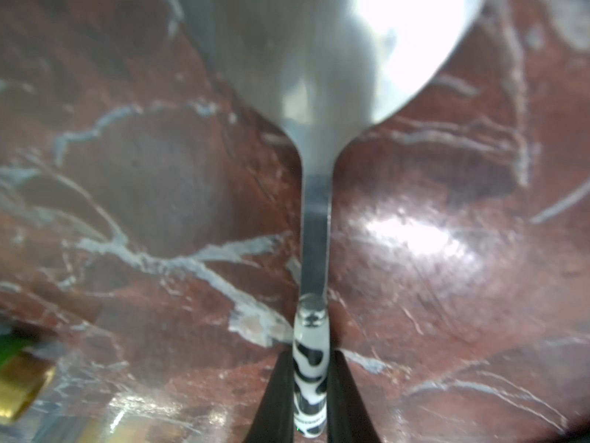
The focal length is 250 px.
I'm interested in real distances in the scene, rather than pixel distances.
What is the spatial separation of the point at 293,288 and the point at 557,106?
7.0cm

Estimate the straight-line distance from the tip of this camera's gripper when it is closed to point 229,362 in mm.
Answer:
35

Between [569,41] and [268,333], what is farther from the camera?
[268,333]

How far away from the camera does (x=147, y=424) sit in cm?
15.9

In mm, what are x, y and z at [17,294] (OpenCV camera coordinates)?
(-94, 23, 90)

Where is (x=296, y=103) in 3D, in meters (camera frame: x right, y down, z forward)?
(0.000, -0.021, 0.046)

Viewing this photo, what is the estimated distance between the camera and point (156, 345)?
102mm

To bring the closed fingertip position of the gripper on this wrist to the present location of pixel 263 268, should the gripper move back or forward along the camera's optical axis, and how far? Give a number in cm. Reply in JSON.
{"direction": "back", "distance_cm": 2.3}

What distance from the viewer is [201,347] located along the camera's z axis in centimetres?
10.0

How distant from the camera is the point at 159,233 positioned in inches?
2.70

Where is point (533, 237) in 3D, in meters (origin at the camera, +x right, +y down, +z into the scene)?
(0.059, 0.004, 0.058)

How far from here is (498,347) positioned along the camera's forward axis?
8.6 centimetres

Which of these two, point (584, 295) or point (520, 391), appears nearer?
point (584, 295)

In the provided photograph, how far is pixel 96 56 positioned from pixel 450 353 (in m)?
0.127

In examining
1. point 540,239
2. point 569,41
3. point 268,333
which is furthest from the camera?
point 268,333

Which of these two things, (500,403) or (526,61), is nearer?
(526,61)

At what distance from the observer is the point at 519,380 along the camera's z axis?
97mm

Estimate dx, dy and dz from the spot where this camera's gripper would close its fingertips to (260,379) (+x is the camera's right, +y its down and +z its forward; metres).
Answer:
(-0.021, 0.017, 0.018)

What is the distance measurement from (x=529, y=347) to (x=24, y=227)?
16.4 cm

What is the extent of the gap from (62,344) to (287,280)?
0.339 ft

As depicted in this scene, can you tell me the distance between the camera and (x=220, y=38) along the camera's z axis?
42 millimetres

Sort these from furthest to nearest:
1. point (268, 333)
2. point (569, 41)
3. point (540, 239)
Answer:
1. point (268, 333)
2. point (540, 239)
3. point (569, 41)

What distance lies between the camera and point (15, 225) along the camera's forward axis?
0.072m

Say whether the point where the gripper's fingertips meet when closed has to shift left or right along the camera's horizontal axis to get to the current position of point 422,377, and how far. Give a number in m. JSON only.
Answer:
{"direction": "right", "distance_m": 0.048}

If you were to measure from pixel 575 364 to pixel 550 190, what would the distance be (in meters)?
0.086

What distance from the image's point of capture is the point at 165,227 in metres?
0.067

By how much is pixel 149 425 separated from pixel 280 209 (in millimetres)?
178
